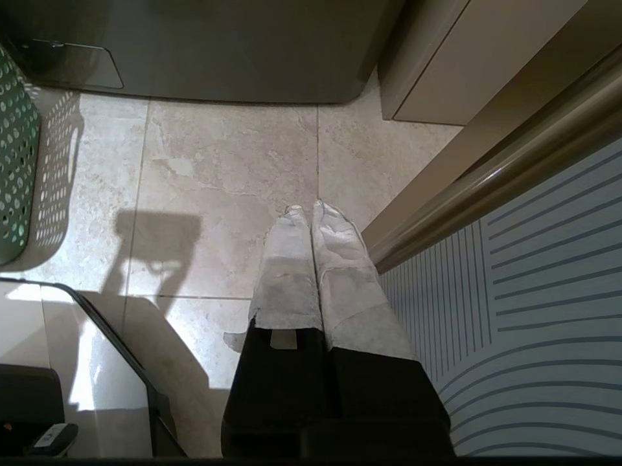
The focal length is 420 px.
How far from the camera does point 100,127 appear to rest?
0.77 m

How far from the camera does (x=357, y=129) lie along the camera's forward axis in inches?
33.81

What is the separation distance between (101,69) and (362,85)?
0.48 m

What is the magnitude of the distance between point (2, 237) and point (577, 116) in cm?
72.2

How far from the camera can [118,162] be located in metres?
0.76

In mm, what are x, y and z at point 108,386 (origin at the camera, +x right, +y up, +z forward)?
(-224, -169, 437)

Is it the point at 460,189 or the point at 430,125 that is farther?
the point at 430,125

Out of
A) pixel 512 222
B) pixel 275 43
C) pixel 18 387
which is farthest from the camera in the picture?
pixel 275 43

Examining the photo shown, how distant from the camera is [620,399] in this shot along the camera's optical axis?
21.5 cm

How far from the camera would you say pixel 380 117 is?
87.4cm

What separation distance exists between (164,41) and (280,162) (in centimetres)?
29.5

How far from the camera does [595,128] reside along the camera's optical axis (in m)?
0.15

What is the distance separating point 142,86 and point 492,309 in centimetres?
70.7

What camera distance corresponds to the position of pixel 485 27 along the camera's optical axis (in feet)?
2.05

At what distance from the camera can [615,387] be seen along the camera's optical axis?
0.22m

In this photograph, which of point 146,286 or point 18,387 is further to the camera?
point 146,286

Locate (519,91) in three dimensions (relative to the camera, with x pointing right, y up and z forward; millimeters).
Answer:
(123, 84, 256)

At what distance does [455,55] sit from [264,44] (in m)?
0.31

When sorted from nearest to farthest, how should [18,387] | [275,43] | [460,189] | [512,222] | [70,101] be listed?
1. [460,189]
2. [512,222]
3. [18,387]
4. [275,43]
5. [70,101]

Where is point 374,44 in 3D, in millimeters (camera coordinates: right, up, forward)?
(103, 311, 694)

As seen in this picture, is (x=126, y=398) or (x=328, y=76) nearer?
(x=126, y=398)

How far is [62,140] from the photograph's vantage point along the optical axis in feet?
2.46

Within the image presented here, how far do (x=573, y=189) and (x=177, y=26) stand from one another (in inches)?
22.96
